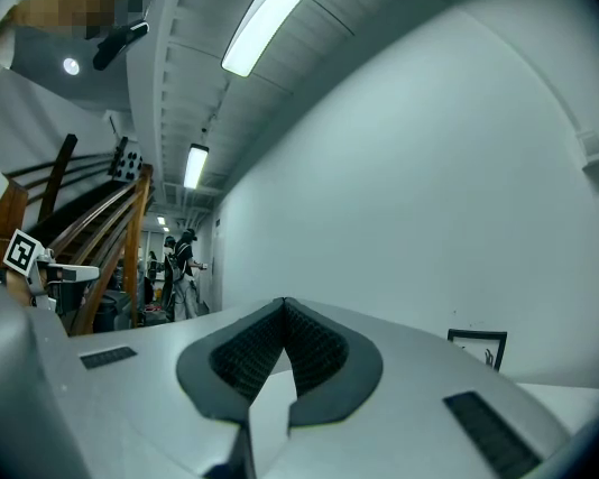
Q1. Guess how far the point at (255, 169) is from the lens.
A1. Roughly 171 centimetres

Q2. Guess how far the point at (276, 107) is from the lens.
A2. Roughly 136 centimetres

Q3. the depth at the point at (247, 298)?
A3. Roughly 162 centimetres

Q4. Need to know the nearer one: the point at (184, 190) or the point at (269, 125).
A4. The point at (269, 125)

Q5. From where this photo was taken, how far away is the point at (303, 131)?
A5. Roughly 105 centimetres

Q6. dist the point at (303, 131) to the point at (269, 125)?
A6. Roughly 72 centimetres

